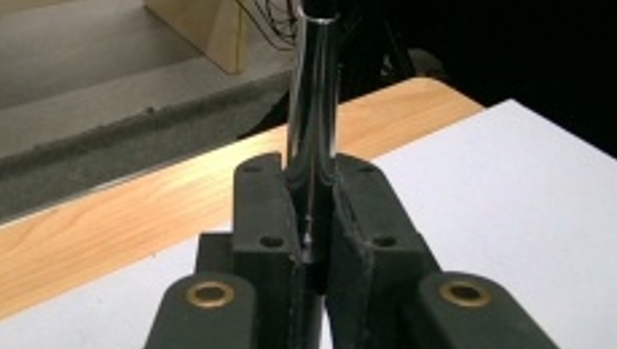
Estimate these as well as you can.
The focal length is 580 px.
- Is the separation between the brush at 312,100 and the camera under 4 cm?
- Nope
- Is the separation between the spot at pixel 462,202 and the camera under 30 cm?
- Nope
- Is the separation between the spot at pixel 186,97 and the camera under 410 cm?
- Yep
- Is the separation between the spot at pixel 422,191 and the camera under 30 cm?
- Nope
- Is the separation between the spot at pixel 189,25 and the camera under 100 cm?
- Nope
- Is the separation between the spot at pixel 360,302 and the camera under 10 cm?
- Yep
